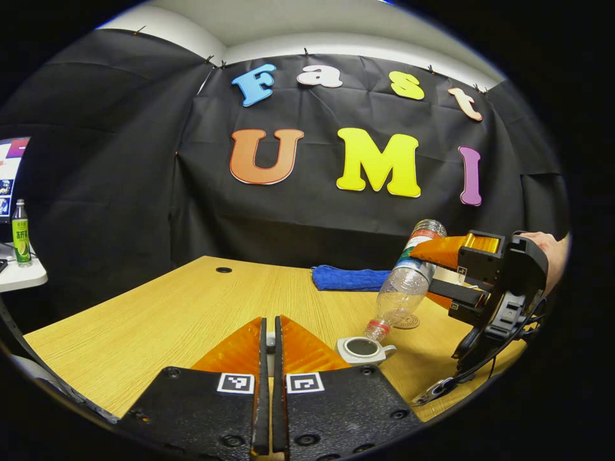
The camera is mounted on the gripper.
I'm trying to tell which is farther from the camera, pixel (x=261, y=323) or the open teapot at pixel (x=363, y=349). The open teapot at pixel (x=363, y=349).
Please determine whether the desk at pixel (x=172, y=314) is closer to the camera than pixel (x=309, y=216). Yes.
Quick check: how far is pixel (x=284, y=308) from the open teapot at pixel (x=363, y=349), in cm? 24.9cm.
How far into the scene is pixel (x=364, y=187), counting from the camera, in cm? 76.9cm.
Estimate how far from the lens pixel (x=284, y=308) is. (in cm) 41.4cm.
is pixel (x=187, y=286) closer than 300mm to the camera No.
